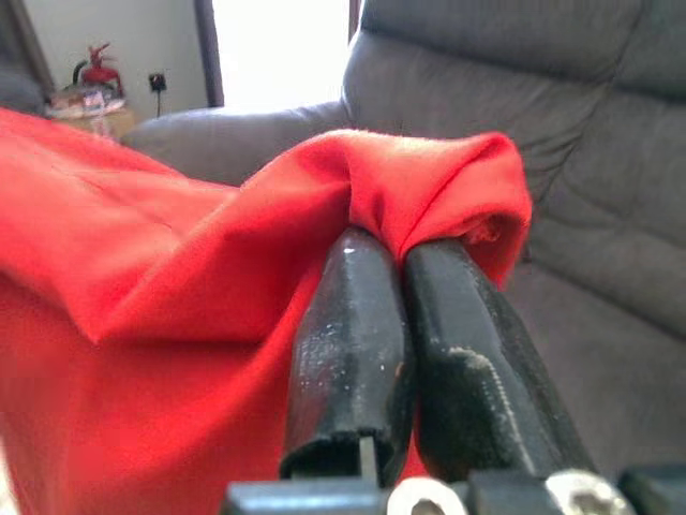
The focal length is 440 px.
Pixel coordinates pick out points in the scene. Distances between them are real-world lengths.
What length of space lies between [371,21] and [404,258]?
44.48 inches

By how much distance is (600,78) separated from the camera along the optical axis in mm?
707

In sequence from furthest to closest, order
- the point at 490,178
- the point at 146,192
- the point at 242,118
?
the point at 242,118 → the point at 146,192 → the point at 490,178

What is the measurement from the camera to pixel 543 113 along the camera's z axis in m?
0.772

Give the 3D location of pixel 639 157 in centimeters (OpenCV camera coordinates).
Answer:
(44.4, -13.5, 64.5)

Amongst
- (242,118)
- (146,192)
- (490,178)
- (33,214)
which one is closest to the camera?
(490,178)

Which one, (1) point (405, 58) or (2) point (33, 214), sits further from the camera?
(1) point (405, 58)

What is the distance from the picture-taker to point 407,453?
61 millimetres

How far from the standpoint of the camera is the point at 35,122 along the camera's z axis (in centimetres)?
19.5

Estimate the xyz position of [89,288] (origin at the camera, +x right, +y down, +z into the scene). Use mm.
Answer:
(-59, 9, 100)

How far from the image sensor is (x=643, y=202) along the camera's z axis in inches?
25.01

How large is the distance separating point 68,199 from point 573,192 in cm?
75.6

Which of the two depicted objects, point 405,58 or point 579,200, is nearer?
point 579,200

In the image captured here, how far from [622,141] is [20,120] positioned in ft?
2.475

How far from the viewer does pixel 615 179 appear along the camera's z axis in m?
0.668

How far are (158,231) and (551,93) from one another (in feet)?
2.668

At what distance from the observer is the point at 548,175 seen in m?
0.761

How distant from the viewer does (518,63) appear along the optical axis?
804 millimetres

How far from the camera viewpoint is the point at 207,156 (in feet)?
2.884

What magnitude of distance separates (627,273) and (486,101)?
404 millimetres

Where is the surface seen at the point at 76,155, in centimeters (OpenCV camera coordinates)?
(-11.2, -3.9, 18.2)

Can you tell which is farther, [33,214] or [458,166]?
[33,214]
